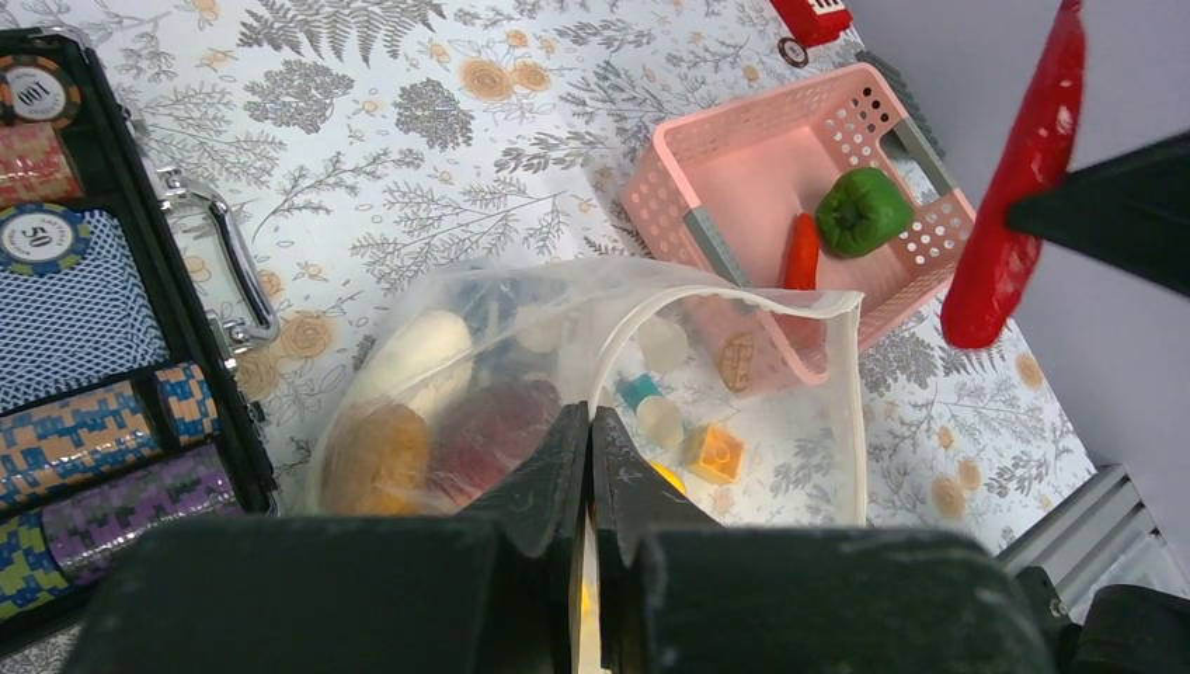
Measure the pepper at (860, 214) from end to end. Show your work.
True size ≈ 6.7 cm
Edges: (836, 183), (882, 244)
Apparent size = √((882 − 836)² + (244 − 183)²) = 76 px
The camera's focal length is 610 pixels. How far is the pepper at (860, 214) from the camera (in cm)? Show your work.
Depth = focal length × true size / apparent size = 610 × 6.7 / 76 = 53.8 cm
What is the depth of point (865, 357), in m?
0.546
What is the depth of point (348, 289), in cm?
37.9
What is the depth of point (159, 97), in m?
0.371
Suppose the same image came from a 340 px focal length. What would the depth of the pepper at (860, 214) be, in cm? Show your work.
Depth = focal length × true size / apparent size = 340 × 6.7 / 76 = 30.0 cm
